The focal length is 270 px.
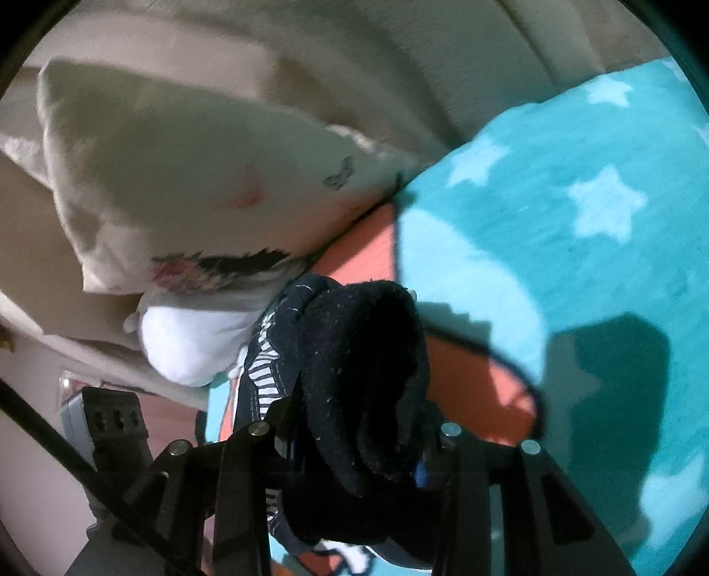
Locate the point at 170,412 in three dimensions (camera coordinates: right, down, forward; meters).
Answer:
(-1.256, 0.744, 1.486)

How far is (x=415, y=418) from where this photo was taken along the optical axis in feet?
0.269

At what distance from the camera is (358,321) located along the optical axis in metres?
0.088

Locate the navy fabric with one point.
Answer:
[368,368]

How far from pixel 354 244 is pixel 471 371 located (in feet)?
0.549

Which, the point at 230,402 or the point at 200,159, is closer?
the point at 200,159

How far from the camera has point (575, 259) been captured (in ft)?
0.373

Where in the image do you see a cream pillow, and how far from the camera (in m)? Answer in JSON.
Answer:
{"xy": [186, 177], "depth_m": 0.142}

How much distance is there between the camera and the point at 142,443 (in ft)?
0.461

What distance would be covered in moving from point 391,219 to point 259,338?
0.260 m

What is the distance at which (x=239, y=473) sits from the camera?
2.27 inches

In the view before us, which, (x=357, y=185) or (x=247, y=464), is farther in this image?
(x=357, y=185)

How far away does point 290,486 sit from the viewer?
6.7 cm

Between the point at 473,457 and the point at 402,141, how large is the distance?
0.795ft

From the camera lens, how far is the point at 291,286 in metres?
0.346

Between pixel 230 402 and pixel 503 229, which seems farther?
pixel 230 402

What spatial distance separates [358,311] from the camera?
8.9 cm

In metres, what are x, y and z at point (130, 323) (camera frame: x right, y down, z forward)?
(-0.423, 0.035, 0.395)

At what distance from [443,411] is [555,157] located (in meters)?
0.189
